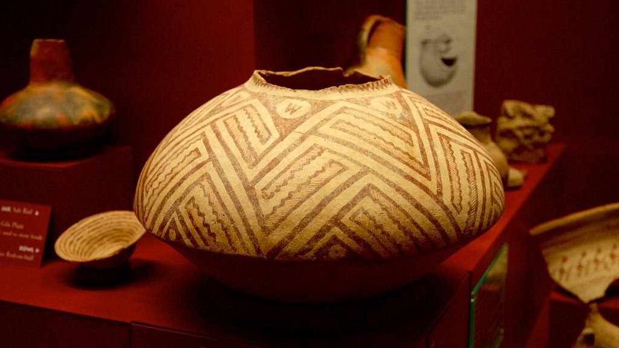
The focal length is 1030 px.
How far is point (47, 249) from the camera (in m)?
1.323
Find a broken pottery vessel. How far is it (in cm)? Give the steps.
Location: (317, 186)
Edges: (136, 189), (500, 183)
Apparent size = √((500 − 136)² + (189 − 183)²) = 364 px
Real size ≈ 34.2 cm
Distance = focal length × real size / apparent size = 1030 × 34.2 / 364 = 96.8 cm
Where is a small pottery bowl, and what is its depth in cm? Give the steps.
Location: (101, 240)
Edges: (55, 252), (144, 228)
Apparent size = √((144 − 55)² + (252 − 228)²) = 92 px
Real size ≈ 10.9 cm
Distance = focal length × real size / apparent size = 1030 × 10.9 / 92 = 122.0 cm
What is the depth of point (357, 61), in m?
1.449
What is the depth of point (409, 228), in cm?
94.5
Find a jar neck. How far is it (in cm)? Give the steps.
Location: (320, 83)
Edges: (247, 81), (399, 88)
Apparent size = √((399 − 247)² + (88 − 81)²) = 152 px
Real size ≈ 16.6 cm
Distance = focal length × real size / apparent size = 1030 × 16.6 / 152 = 112.5 cm
